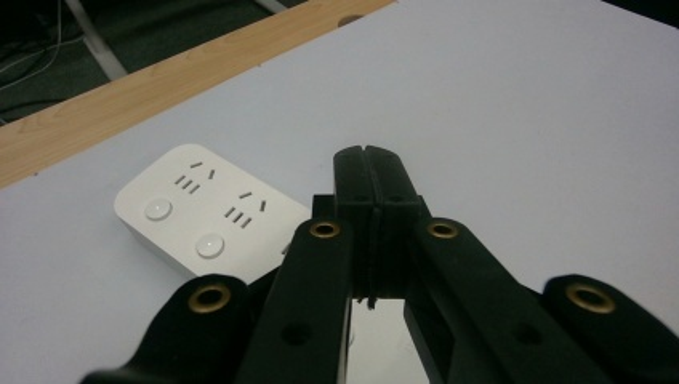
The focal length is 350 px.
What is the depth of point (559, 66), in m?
0.352
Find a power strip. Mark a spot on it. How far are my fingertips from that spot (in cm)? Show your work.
Where the fingertips would meet: at (370, 198), depth ~ 11.2 cm
Power strip: at (208, 216), depth ~ 20.2 cm
Forward = object depth - fingertip depth = 20.2 - 11.2 = 9.0 cm
Right of the fingertips ~ -8.6 cm
Down from the fingertips ~ 1.2 cm
Distance = sqrt(forward**2 + right**2 + down**2) = sqrt(9.0**2 + (-8.6)**2 + 1.2**2) = 12.5 cm
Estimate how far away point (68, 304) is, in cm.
20.3
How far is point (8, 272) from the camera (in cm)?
21.3
